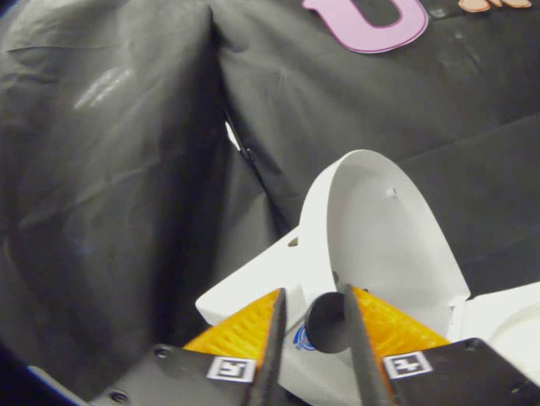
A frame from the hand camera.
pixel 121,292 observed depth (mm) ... 323
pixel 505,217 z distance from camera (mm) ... 468
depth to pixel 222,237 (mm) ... 527
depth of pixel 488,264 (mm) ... 522
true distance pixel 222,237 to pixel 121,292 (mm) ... 254
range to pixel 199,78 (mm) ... 551
